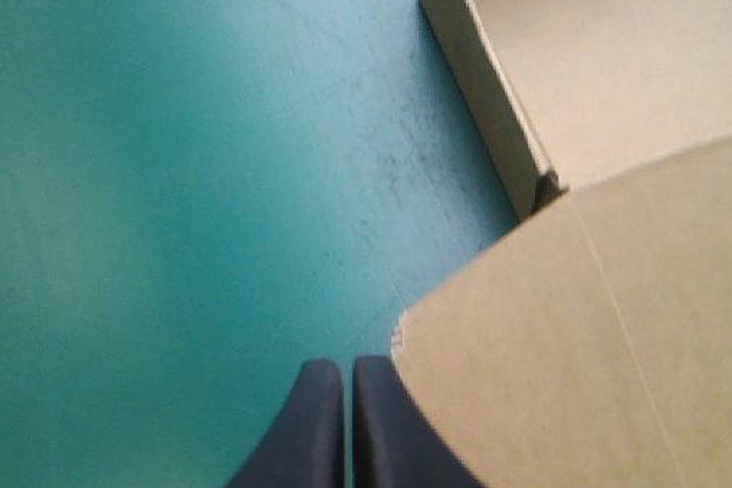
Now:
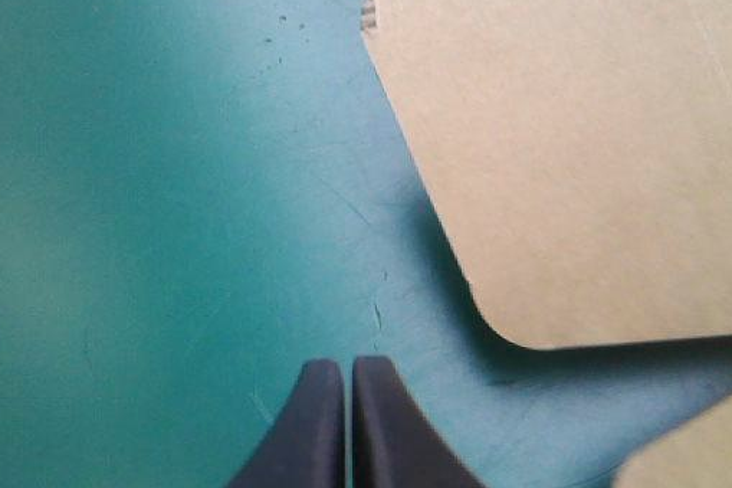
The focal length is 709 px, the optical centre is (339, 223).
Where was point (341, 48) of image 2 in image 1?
[371, 287]
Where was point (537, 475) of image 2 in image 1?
out of view
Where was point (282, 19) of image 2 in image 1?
[325, 256]
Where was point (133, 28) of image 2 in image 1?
[206, 254]
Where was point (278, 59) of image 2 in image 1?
[322, 293]
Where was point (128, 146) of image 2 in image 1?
[206, 362]
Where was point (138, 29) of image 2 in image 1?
[210, 256]
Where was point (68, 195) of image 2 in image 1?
[161, 402]
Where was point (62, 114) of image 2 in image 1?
[153, 329]
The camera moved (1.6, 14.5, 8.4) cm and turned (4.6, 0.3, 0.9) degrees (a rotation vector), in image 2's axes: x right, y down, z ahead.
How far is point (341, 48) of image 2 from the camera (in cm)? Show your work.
In image 1: (371, 287)
Lens distortion: small
Corrected for the turn = (371, 287) rotated by (-4.6, -0.3, -0.9) degrees = (369, 344)
Shift in y = 344 − 48 = 296 px
Pixels from centre = 344 − 223 = 121 px
Depth = (focal length × move down − pixels from centre × move ahead) ÷ shift = (709 × 14.5 − 121 × 8.4) ÷ 296 = (10280.5 − 1016.4) ÷ 296 = 9264.1 ÷ 296 = 31.3 cm
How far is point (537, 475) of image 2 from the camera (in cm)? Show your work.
In image 1: out of view, so can't triangulate
Estimated depth ≈ 23.3 cm
